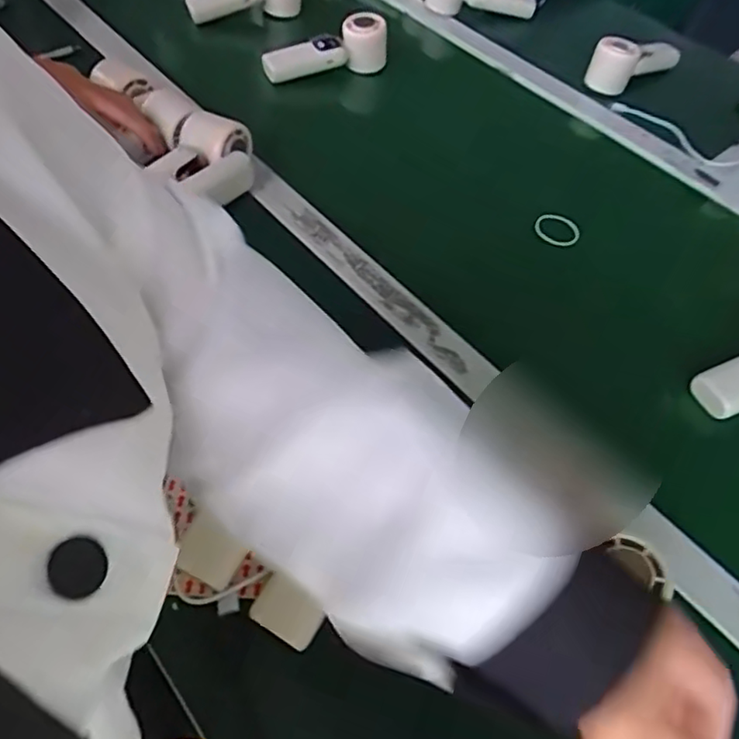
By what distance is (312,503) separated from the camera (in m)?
0.252

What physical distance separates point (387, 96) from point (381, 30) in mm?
86

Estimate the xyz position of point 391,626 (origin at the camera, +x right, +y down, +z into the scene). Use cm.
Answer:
(1.0, 10.9, 26.0)

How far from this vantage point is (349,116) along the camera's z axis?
0.866m

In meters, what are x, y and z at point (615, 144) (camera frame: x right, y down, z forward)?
(0.327, -0.299, 0.805)

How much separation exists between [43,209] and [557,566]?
0.694 feet

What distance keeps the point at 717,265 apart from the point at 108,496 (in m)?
0.830

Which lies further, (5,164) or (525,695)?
(525,695)

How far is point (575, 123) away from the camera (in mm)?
823

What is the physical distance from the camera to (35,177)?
0.610 ft

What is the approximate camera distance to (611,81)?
83.9cm

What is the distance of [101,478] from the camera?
7.47 inches

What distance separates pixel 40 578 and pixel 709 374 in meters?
0.520

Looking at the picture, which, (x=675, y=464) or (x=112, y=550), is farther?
(x=675, y=464)

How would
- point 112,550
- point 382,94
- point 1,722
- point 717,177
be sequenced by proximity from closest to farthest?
point 1,722, point 112,550, point 717,177, point 382,94

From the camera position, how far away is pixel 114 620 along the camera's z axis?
0.193m

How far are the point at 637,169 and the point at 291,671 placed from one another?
74.5cm

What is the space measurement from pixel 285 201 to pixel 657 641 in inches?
20.99

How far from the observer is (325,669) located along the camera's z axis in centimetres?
38.8

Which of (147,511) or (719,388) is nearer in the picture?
(147,511)

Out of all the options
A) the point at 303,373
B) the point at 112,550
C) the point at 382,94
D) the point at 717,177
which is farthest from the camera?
the point at 382,94

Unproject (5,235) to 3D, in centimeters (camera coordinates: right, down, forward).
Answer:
(-10.2, -3.8, 17.2)

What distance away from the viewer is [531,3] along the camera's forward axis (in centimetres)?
92.5
